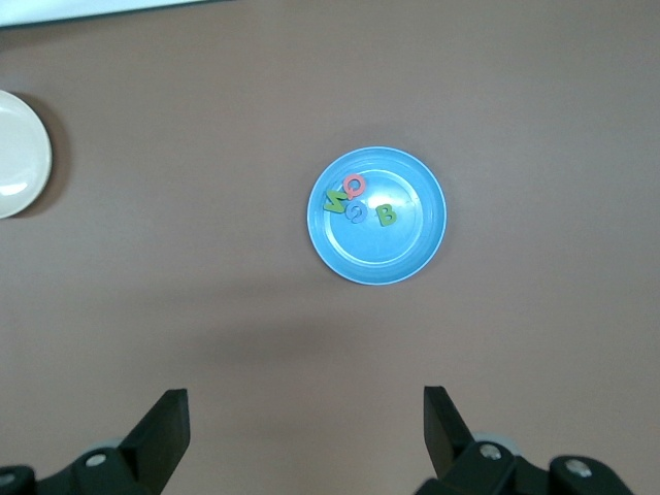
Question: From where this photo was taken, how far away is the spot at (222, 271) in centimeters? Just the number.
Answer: 61.6

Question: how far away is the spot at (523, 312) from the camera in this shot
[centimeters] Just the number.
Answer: 58.2

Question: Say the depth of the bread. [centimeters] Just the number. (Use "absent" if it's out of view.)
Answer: absent

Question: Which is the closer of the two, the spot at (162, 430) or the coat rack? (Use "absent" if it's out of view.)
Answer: absent

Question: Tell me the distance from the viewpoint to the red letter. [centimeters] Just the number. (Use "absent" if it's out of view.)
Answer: 58.8

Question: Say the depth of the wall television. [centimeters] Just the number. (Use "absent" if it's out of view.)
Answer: absent

